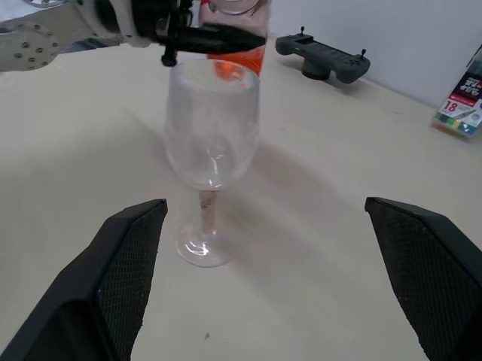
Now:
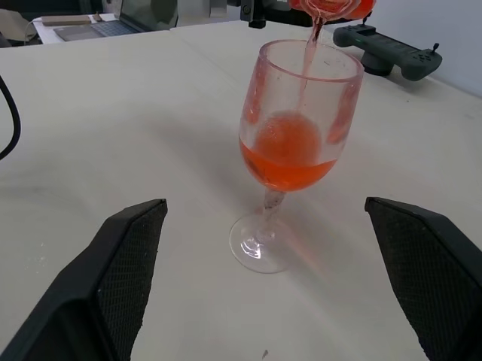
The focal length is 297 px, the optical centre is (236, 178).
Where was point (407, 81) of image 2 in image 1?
[342, 84]
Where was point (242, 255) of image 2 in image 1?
[186, 253]
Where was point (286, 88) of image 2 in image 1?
[197, 102]
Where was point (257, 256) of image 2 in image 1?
[203, 253]
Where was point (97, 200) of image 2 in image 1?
[46, 214]
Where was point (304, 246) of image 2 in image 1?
[245, 240]
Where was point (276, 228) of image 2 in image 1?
[220, 226]
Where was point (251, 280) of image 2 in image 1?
[196, 275]
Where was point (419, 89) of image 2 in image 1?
[353, 91]
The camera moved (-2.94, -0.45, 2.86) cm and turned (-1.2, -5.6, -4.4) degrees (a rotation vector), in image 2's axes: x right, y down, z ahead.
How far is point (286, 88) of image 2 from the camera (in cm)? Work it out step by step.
In image 1: (197, 102)
Lens distortion: small
With the camera's turn undone = (197, 102) rotated by (1.2, 5.6, 4.4) degrees = (232, 94)
Parallax in x = 232 - 286 = -54 px
Pixels from centre = 232 - 236 = -4 px
Depth = (focal length × move right - pixels from centre × move ahead) / parallax = (297 × (-2.94) - (-4) × 2.86) / (-54) = (-873.18 - (-11.44)) / (-54) = -861.74 / (-54) = 16.0 cm
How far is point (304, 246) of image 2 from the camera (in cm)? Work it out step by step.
In image 1: (245, 240)
Lens distortion: small
With the camera's turn undone = (245, 240) rotated by (1.2, 5.6, 4.4) degrees = (270, 236)
Parallax in x = 270 - 304 = -34 px
Pixels from centre = 270 - 236 = 34 px
Depth = (focal length × move right - pixels from centre × move ahead) / parallax = (297 × (-2.94) - 34 × 2.86) / (-34) = (-873.18 - 97.24) / (-34) = -970.42 / (-34) = 28.5 cm
